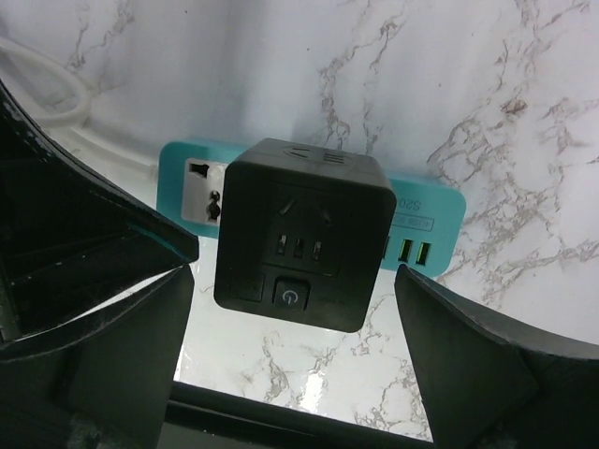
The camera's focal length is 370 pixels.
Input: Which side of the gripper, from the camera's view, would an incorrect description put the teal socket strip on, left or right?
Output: Left
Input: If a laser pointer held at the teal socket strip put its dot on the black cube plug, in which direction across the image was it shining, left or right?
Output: Left
